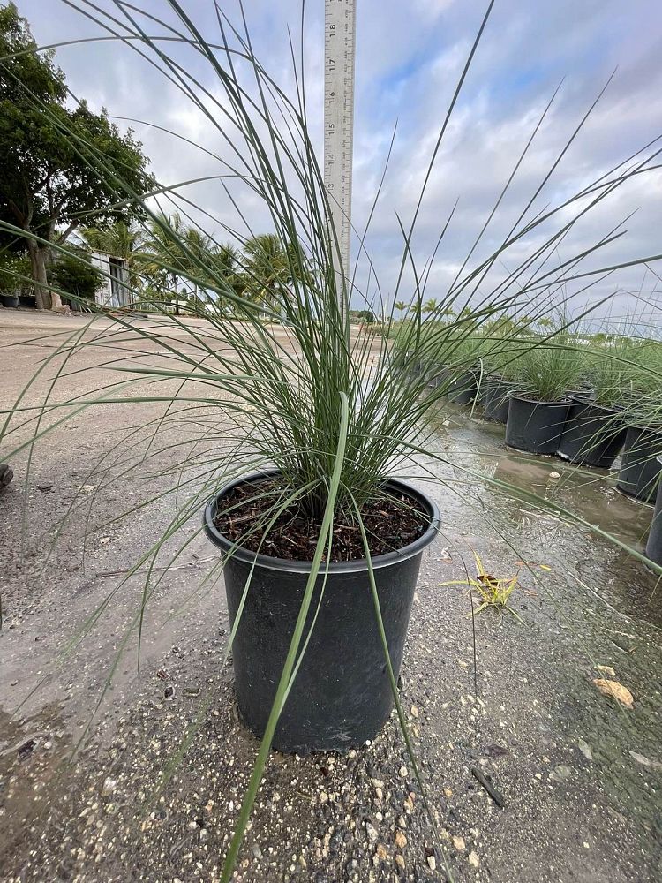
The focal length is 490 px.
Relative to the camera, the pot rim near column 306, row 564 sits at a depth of 0.569 m.
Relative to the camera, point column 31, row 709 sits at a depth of 0.700 m.
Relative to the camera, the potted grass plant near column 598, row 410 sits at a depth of 1.724 m.
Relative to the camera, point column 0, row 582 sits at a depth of 0.888 m.
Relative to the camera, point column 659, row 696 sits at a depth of 0.756 m.
